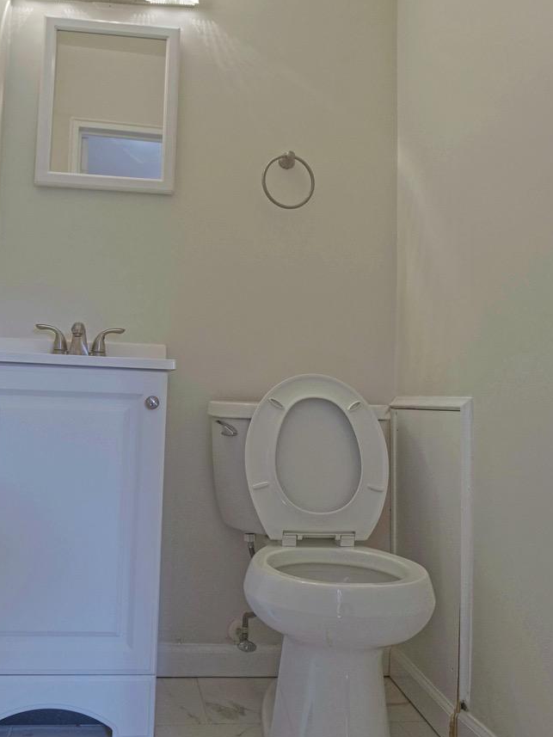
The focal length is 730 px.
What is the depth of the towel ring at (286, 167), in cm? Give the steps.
Endpoints: (289, 150), (289, 211)
Physical size ≈ 17.8 cm
Size in the image = 211 − 150 = 61 px
Depth = focal length × physical size / size in the image = 730 × 17.8 / 61 = 213.0 cm
